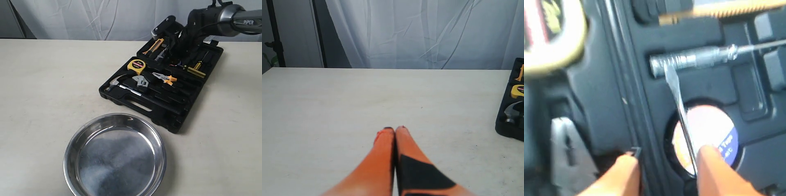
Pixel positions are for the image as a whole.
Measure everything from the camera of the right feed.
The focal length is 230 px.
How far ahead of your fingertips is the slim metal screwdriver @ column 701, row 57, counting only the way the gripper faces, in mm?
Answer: approximately 65 millimetres
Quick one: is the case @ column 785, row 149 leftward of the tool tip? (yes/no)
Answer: no
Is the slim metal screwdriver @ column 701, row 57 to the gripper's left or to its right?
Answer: right
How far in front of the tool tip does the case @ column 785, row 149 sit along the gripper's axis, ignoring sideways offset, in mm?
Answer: approximately 52 millimetres
